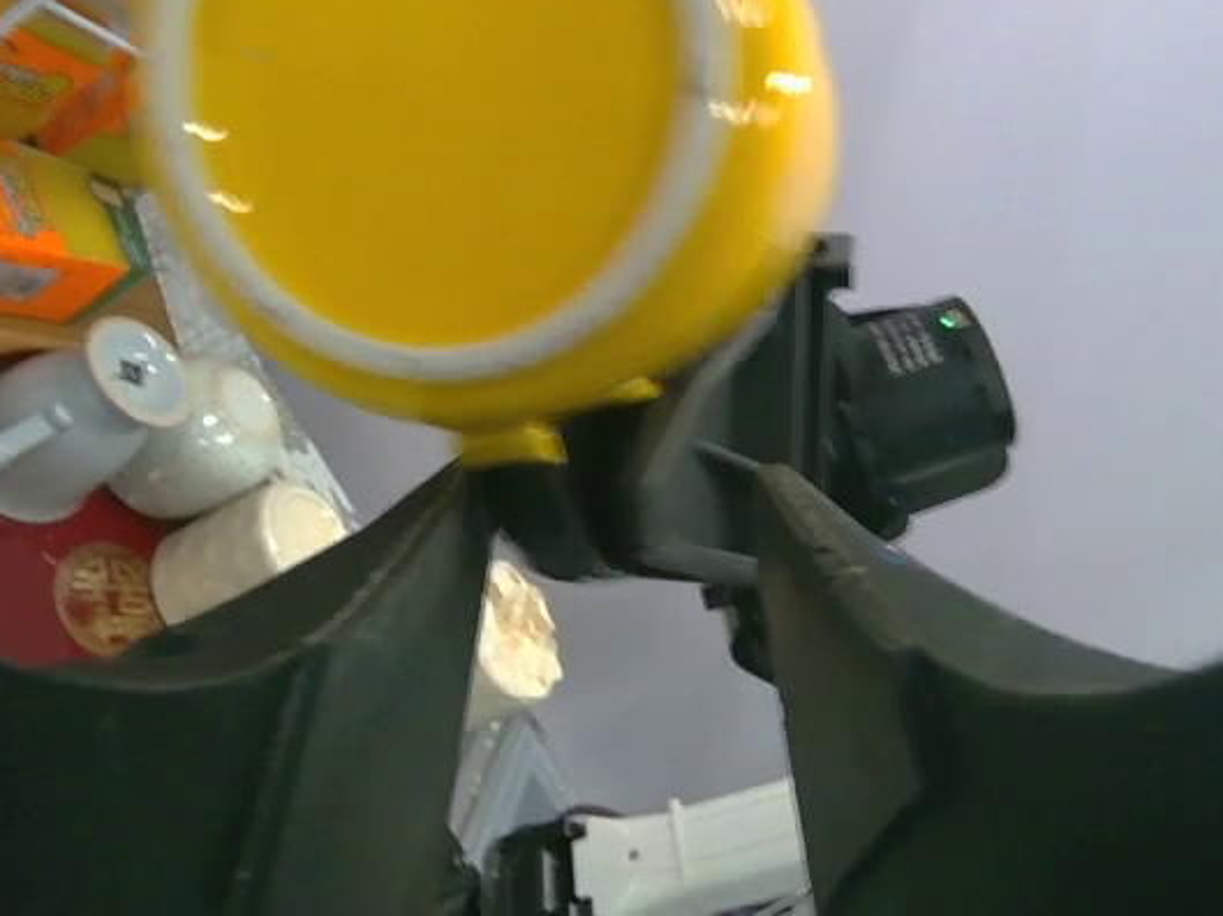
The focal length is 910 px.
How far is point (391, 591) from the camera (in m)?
0.089
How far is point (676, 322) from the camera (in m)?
0.104
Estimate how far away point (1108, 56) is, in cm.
66.0
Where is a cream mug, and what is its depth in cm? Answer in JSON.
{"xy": [42, 431], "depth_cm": 44.8}
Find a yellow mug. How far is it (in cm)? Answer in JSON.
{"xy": [486, 93], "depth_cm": 10.5}
